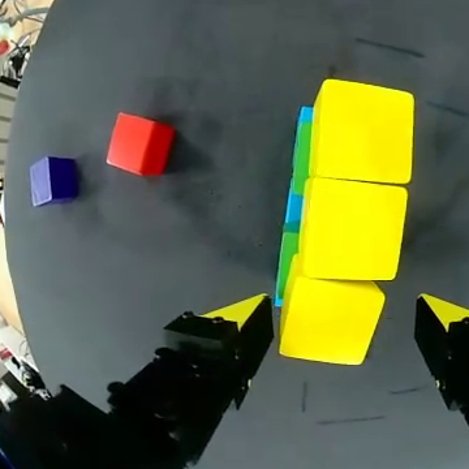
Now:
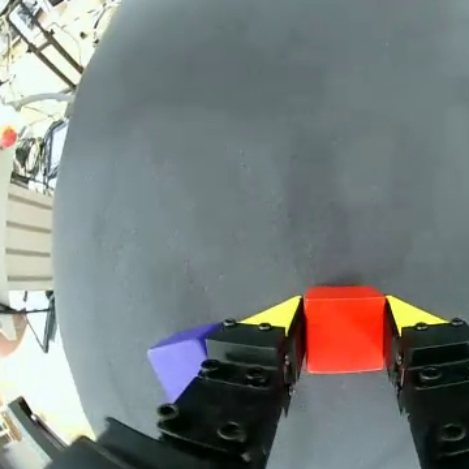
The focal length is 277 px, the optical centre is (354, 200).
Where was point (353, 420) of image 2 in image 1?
[127, 254]
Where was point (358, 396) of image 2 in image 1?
[131, 232]
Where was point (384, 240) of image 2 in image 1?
[165, 111]
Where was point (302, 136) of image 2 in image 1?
[145, 40]
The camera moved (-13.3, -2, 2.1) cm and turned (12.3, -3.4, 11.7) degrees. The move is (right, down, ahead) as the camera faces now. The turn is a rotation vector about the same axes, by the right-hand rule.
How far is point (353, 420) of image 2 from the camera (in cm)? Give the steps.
In image 1: (127, 254)
Lens distortion: too large to triangulate
Depth ≈ 11.2 cm
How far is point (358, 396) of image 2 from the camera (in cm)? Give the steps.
In image 1: (131, 232)
Lens distortion: too large to triangulate
Depth ≈ 11.5 cm
